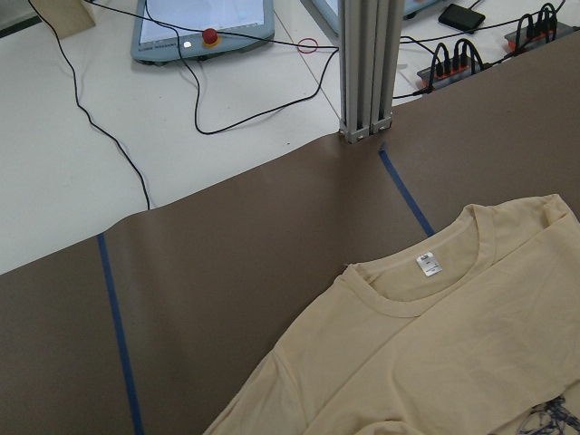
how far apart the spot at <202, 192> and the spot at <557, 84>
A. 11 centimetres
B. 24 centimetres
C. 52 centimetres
C. 52 centimetres
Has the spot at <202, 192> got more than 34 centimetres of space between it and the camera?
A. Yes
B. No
A. Yes
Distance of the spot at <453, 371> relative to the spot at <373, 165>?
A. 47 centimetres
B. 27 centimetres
B. 27 centimetres
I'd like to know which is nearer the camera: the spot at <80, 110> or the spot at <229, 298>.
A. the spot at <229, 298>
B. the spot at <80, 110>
A. the spot at <229, 298>
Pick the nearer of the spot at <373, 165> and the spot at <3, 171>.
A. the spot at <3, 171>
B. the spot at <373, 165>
B. the spot at <373, 165>
